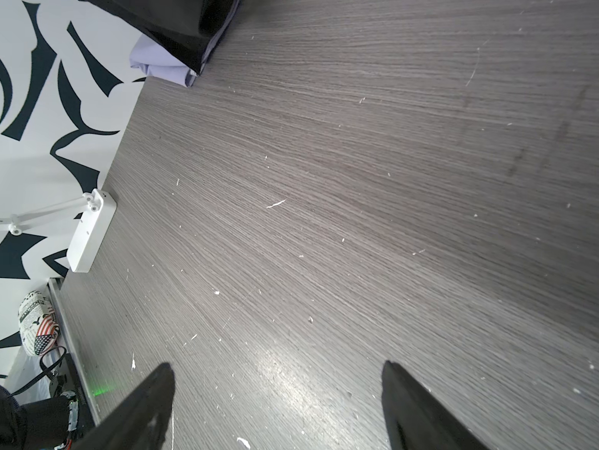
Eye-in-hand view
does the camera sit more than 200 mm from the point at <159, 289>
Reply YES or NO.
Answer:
YES
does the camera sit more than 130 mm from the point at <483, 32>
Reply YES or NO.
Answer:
YES
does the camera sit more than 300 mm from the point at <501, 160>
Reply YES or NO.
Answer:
NO
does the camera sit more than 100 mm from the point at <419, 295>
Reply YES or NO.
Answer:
YES
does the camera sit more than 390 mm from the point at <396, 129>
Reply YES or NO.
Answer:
NO
